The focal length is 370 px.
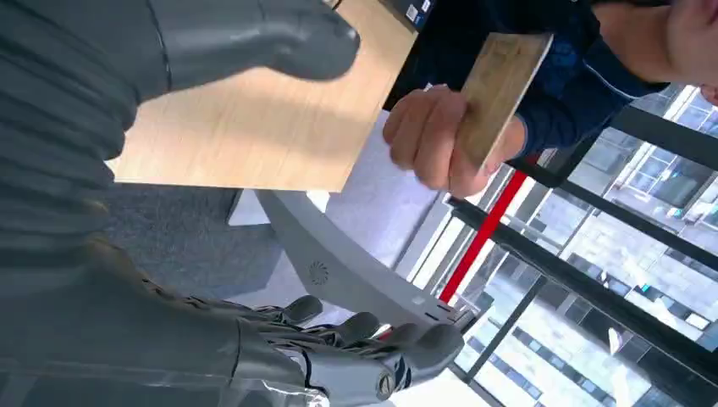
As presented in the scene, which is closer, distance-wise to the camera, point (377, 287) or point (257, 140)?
point (257, 140)

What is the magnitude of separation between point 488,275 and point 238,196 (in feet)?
8.311

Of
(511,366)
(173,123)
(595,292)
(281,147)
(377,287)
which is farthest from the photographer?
(511,366)

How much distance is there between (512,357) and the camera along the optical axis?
10.413ft

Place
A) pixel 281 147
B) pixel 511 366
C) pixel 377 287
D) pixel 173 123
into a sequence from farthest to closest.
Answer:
pixel 511 366
pixel 377 287
pixel 281 147
pixel 173 123

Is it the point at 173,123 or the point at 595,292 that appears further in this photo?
the point at 595,292

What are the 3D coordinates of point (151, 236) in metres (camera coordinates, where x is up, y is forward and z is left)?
(-0.110, 1.302, 0.743)

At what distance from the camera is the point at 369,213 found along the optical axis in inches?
96.17

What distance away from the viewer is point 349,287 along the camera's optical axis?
1.233 metres

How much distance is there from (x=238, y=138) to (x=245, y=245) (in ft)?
4.449

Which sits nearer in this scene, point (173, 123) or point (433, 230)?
point (173, 123)

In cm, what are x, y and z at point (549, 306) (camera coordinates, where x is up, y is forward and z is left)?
(-83.1, 302.2, -157.1)

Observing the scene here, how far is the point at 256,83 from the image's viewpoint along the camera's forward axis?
41.4 cm

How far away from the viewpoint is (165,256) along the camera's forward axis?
1.397m

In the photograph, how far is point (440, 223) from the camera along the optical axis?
3.221 m

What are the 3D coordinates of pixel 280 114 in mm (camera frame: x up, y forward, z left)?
(117, 464, 100)

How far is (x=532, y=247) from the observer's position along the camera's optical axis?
2675mm

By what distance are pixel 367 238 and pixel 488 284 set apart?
1335 millimetres

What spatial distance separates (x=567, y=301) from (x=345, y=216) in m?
2.049

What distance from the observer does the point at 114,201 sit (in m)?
1.134

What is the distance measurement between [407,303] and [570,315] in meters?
2.443

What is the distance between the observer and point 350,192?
6.911 ft

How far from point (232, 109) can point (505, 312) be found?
3280mm
